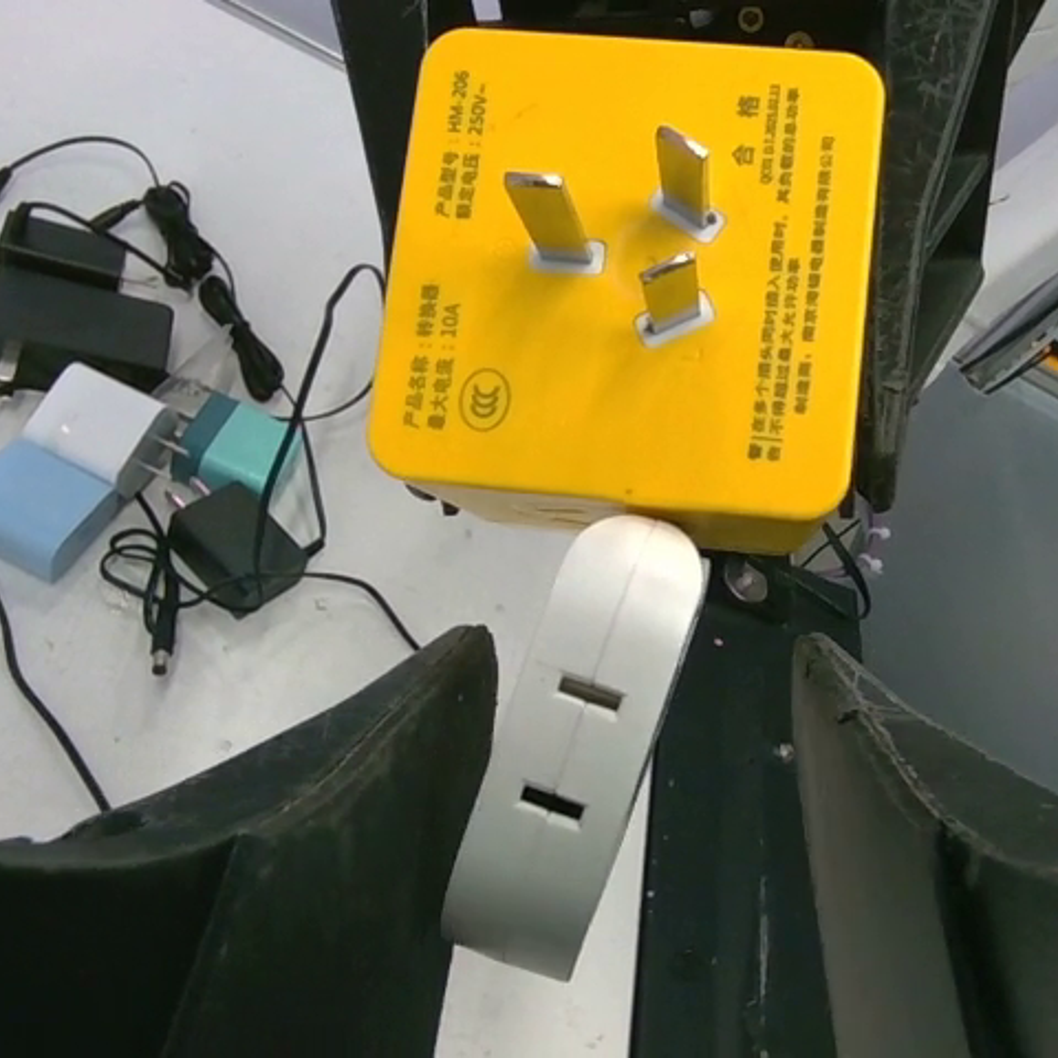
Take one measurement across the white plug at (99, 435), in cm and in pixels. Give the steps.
Actual size ≈ 3.9 cm
Opposite edges: (82, 466), (128, 386)
Size in pixels = √((128 - 82)² + (466 - 386)²) = 92 px
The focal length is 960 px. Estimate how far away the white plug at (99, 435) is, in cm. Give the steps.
Depth = focal length × actual size / size in pixels = 960 × 3.9 / 92 = 40.7 cm
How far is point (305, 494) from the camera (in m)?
0.47
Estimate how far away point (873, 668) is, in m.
0.60
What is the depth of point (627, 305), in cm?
11.6
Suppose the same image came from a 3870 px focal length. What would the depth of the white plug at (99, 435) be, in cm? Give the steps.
Depth = focal length × actual size / size in pixels = 3870 × 3.9 / 92 = 164.1 cm
